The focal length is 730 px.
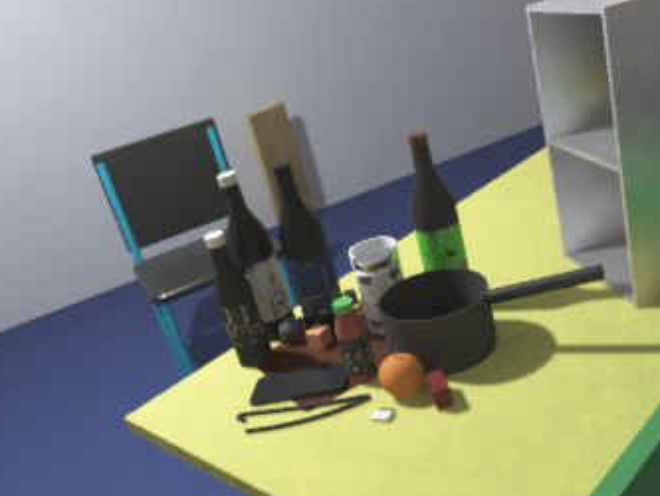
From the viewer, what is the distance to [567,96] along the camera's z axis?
1.20m

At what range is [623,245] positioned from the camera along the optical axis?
1.26 m

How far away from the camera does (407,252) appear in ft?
4.96

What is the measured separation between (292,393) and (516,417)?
0.35 metres

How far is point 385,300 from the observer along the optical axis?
3.718 feet

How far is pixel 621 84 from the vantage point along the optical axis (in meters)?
0.95

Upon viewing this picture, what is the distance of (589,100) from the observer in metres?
1.20

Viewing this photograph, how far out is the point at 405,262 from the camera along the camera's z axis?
1.47m

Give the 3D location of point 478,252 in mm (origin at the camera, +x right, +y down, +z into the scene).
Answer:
(292, 10, 1414)

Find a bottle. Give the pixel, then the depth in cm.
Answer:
(435, 213), 115.3 cm

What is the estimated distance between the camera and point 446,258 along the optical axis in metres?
1.18

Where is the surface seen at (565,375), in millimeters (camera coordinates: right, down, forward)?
(319, 173, 963)

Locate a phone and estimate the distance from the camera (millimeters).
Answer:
(300, 383), 1119 millimeters
